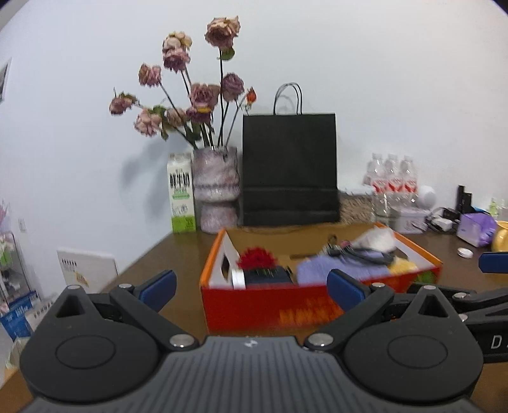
- Determine the physical width of the red flower seen at <254, 258>.
[A] 15 millimetres
[B] 32 millimetres
- [B] 32 millimetres
- How much length does the red flower seen at <254, 258> have?
[A] 50 millimetres
[B] 73 millimetres
- [A] 50 millimetres
- what is distance of the red flower seen at <254, 258> to the camera
[A] 721 millimetres
[B] 336 millimetres
[C] 73 millimetres
[D] 156 millimetres
- [B] 336 millimetres
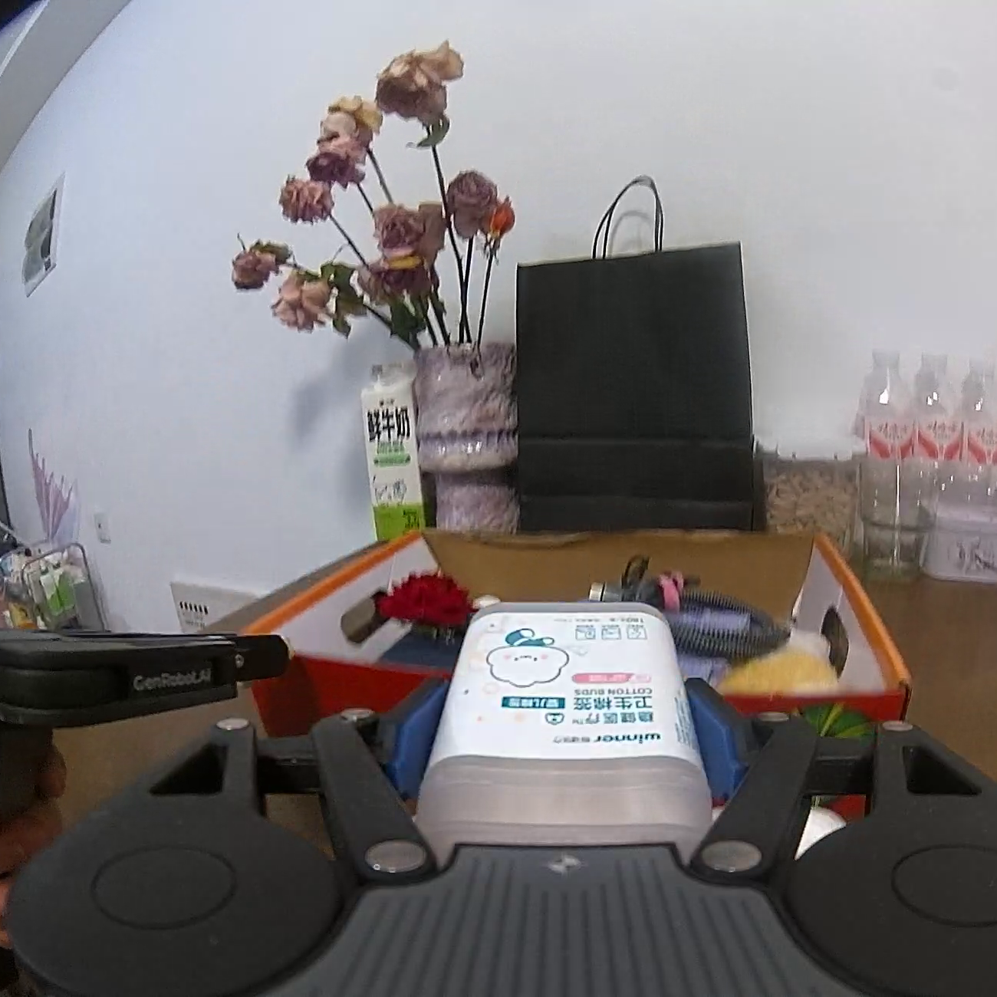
- what is distance of the red flower seen at <435, 600> to the camera
[A] 666 millimetres
[B] 88 millimetres
[C] 172 millimetres
[D] 339 millimetres
- [D] 339 millimetres
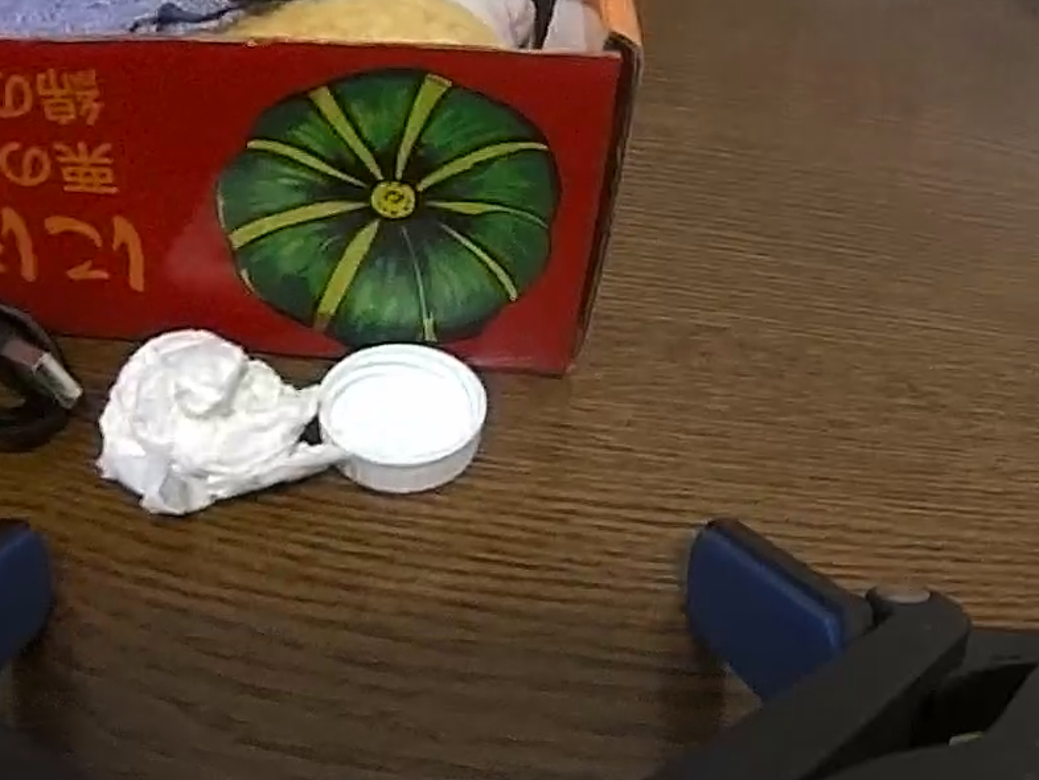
- what is distance of the small white lid seen at <403, 415> to the camera
[A] 19 millimetres
[B] 173 millimetres
[C] 84 millimetres
[D] 40 millimetres
- [B] 173 millimetres
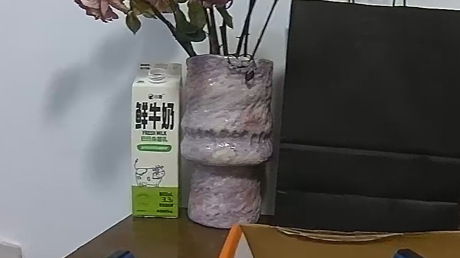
- what is distance of the milk carton to the camera
[A] 568 millimetres
[B] 1035 millimetres
- [A] 568 millimetres
